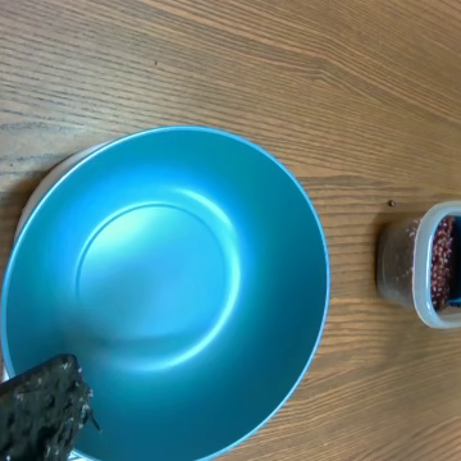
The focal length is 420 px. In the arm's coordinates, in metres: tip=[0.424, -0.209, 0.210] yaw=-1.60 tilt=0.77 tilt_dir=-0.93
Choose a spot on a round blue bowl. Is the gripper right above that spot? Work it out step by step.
Round blue bowl: at (167, 282)
Spot straight below the gripper: (96, 285)
Offset right in the image ~ 0.042 m
Offset up in the image ~ -0.001 m
Image right, in the arm's axes = (cos(yaw), sin(yaw)) = (cos(-1.60), sin(-1.60)) = (-0.029, -1.000)
Image up, in the arm's axes = (-sin(yaw), cos(yaw)) = (1.000, -0.029)
Move = offset right * image right + offset up * image up = 0.042 * (-0.029, -1.000) + (-0.001) * (1.000, -0.029) = (-0.002, -0.042) m
New position = tip + move = (0.424, -0.209) + (-0.002, -0.042) = (0.422, -0.251) m
Distance to move = sqrt((-0.002)**2 + (-0.042)**2) = 0.042 m
Lined up (within 0.02 m)? 0.042 >= 0.02, so no
